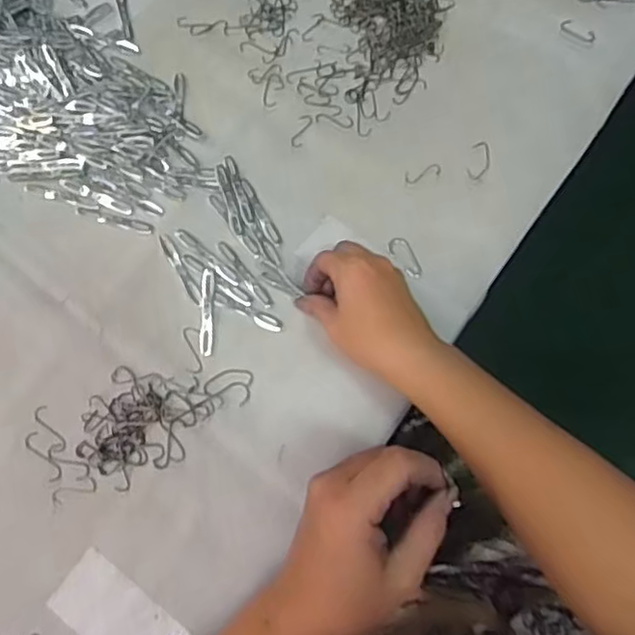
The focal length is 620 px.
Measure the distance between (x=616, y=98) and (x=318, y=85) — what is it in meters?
0.279

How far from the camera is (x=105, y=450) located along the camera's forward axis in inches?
18.55

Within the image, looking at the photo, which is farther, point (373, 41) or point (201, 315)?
point (373, 41)

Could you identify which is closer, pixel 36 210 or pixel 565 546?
pixel 565 546

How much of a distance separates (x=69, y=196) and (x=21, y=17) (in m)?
0.201

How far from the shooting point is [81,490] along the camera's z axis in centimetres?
46.5

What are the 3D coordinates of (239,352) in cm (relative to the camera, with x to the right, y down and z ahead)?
(-6.4, 2.5, 49.8)

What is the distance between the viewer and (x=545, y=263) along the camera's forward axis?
5.022ft

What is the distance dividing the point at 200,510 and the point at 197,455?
3.8cm

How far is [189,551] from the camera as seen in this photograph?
462mm

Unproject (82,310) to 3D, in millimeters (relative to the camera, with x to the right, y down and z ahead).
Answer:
(-193, -7, 492)

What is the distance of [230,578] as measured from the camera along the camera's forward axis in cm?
45.7

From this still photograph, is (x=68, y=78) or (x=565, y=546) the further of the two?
(x=68, y=78)

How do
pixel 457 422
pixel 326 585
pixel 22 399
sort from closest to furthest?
pixel 326 585 < pixel 457 422 < pixel 22 399

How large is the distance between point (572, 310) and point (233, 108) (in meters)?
1.190

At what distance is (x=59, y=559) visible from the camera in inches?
17.86

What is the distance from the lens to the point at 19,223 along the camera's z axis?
1.667 feet

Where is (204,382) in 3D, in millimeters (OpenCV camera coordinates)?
(-90, 48, 489)

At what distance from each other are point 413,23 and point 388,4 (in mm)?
34

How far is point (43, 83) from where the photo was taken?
0.528m

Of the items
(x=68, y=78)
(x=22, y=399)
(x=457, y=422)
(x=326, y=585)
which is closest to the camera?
(x=326, y=585)

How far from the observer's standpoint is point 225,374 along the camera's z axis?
0.493 metres

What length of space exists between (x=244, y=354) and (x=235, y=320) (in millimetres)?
28
